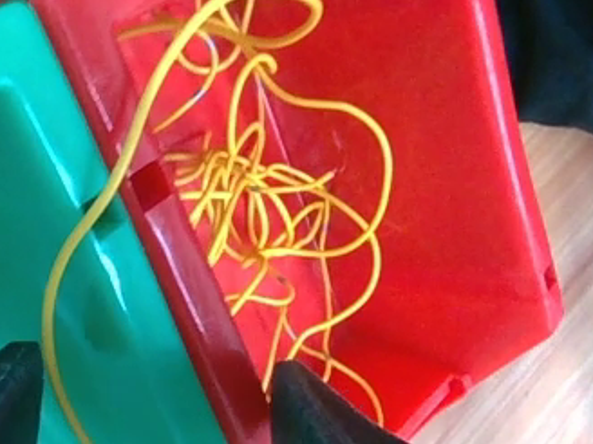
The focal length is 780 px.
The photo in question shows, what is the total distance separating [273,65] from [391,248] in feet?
0.221

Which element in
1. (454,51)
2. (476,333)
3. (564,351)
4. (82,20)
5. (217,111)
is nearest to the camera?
(82,20)

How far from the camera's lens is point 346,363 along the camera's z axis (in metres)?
0.269

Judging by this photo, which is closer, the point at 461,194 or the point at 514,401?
the point at 461,194

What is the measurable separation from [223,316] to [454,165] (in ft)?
0.348

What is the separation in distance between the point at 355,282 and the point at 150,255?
14.4cm

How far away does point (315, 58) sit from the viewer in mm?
231

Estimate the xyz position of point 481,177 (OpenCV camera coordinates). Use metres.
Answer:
(0.048, -0.011, 0.222)

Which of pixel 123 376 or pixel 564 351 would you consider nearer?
pixel 123 376

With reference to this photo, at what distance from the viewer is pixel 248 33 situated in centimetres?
22.7

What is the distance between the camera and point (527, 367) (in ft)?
1.301

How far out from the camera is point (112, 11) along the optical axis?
0.122 metres

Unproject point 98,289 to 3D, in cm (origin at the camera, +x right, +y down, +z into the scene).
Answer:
(-3.3, 1.1, 12.5)

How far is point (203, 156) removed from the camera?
0.724ft

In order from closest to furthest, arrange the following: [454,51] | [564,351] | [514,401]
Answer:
[454,51] < [514,401] < [564,351]

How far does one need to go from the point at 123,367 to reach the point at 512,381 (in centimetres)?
28.9

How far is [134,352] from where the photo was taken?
13.0 cm

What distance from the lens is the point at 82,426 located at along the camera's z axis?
139 mm

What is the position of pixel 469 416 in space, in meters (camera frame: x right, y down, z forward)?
(0.075, 0.087, 0.361)

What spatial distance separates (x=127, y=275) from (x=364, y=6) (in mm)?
119

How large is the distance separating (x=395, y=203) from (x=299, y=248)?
0.033 m

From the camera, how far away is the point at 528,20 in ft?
1.048

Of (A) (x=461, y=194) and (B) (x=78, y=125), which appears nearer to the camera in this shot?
(B) (x=78, y=125)
